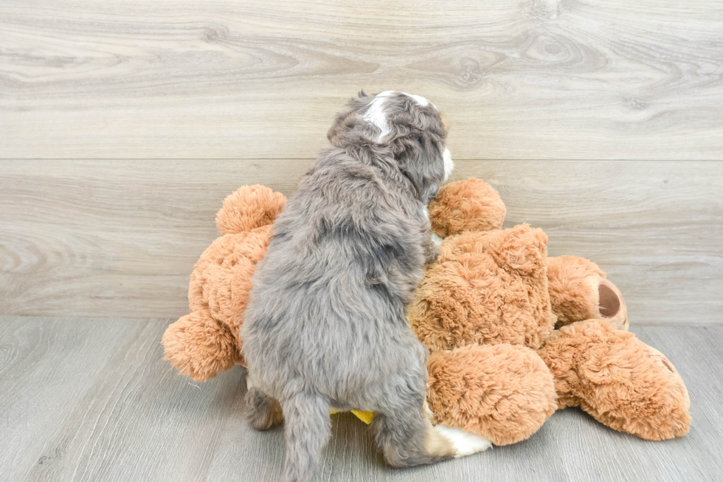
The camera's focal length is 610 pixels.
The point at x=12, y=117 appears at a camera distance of 59.0 centimetres.
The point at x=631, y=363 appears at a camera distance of 49.5 centimetres.
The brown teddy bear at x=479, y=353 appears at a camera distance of 48.5 centimetres.
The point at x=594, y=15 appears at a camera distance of 53.6 centimetres.
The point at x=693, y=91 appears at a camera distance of 55.5 centimetres.
